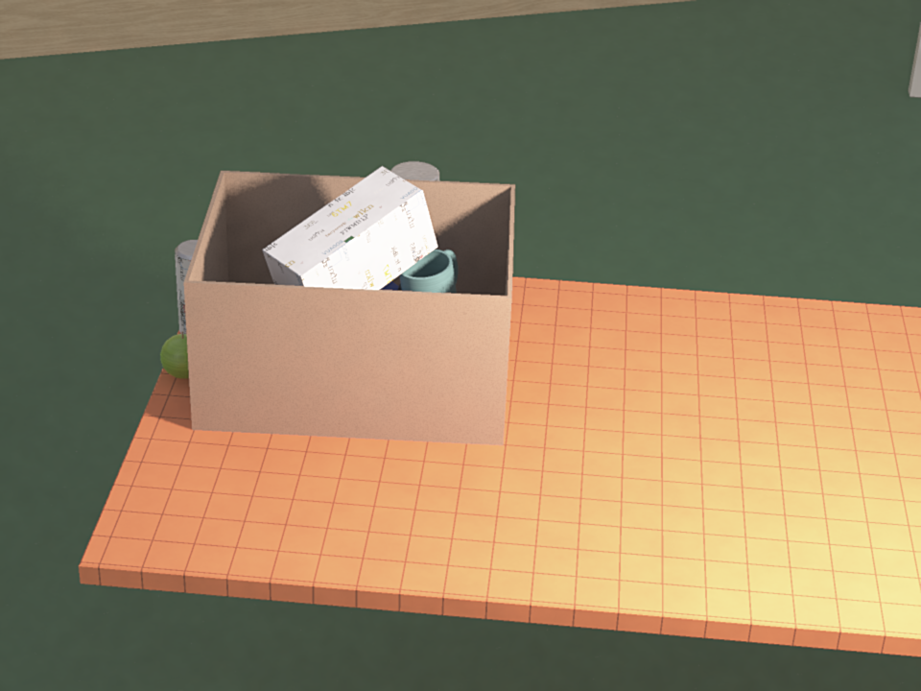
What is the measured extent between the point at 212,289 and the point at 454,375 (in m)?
0.318

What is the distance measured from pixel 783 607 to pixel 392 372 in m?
0.560

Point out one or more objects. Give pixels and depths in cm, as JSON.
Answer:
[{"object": "box", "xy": [356, 237], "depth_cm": 222.0}]

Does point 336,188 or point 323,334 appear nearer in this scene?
point 323,334

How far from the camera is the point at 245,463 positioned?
88.46 inches

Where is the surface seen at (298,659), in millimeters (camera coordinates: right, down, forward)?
(-271, 526, 3001)

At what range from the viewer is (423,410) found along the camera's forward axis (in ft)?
7.454

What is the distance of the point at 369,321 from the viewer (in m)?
2.204

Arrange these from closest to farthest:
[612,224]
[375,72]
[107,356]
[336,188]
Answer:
[336,188] < [107,356] < [612,224] < [375,72]

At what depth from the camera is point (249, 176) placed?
7.987 feet

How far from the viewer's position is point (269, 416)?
228.6cm

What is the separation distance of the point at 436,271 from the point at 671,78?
285.1 centimetres

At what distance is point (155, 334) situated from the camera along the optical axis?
383.8 cm

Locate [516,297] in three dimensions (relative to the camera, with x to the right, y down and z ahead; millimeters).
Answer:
(82, -71, 2610)

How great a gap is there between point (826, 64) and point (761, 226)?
3.430 feet

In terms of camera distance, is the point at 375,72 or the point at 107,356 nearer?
the point at 107,356

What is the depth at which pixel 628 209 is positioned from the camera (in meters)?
4.390

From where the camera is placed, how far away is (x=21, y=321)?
12.672 ft
